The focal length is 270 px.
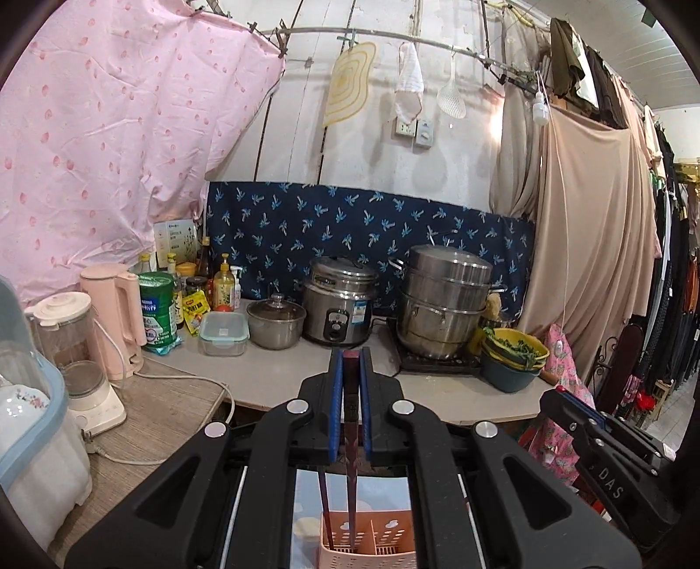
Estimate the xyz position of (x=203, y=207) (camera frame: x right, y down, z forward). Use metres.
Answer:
(-0.631, -0.328, 1.000)

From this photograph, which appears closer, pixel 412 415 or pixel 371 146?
pixel 412 415

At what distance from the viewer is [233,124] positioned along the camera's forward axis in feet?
2.914

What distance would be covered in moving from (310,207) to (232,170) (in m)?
0.440

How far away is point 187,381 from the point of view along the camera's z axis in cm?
50.6

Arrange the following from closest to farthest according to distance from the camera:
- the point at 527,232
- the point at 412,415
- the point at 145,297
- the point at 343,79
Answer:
the point at 412,415
the point at 145,297
the point at 343,79
the point at 527,232

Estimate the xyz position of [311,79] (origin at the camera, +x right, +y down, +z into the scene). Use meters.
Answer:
(-0.182, -0.941, 0.969)

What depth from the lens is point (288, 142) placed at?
1048mm

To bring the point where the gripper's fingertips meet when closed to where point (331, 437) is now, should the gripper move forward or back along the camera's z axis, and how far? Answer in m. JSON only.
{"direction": "back", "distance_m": 0.062}

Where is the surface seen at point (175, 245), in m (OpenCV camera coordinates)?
(-0.652, -0.141, 0.843)

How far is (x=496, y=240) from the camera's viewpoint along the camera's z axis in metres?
1.037

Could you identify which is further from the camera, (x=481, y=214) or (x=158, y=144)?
(x=481, y=214)

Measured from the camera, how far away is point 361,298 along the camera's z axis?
83.7 cm

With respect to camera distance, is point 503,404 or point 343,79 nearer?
point 503,404

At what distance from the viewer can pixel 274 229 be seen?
1.049 m

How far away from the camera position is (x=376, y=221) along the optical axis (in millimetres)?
1028

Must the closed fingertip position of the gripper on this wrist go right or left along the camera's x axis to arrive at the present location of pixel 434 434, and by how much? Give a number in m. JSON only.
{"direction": "right", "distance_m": 0.023}

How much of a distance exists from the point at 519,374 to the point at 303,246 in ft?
2.969

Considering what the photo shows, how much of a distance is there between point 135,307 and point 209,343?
276mm

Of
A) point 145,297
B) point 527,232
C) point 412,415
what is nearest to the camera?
point 412,415

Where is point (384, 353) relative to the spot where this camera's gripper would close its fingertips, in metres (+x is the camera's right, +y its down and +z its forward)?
(0.115, 0.201, 0.750)

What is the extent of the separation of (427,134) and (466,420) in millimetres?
1105

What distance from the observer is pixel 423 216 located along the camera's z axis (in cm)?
102.6

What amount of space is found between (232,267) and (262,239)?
17.3 cm

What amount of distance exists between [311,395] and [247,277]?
1123mm

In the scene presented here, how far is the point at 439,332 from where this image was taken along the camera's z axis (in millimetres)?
749

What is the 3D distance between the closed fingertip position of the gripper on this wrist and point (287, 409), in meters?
0.060
